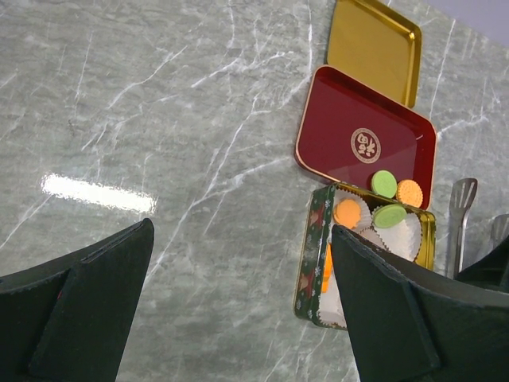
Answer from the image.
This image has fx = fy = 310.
Gust hitting the orange round at pixel (x=409, y=194) on its outward-facing side: would it move right or left in the photo?
=> left
If the orange round at pixel (x=409, y=194) were nudged away from the picture's centre line, which way would it travel, left or right?
=> right
With columns numbered from the left edge, is the column shift that would bring the green round at pixel (x=390, y=215) to the centre negative or positive?
=> negative
